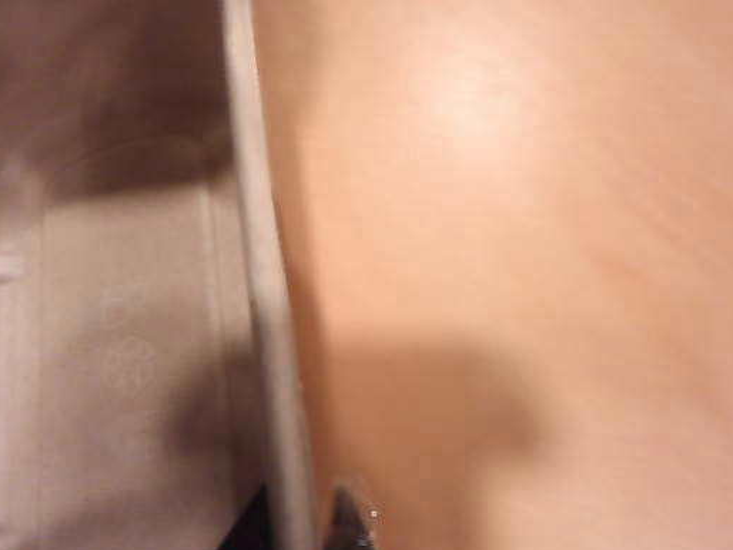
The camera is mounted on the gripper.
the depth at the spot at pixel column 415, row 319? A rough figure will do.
~156 mm

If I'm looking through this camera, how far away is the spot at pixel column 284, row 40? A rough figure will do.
~199 mm

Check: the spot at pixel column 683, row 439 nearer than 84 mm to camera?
no

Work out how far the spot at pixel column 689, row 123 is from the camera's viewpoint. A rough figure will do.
~161 mm

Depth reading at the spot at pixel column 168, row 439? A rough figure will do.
~146 mm

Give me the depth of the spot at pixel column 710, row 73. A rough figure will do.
~165 mm

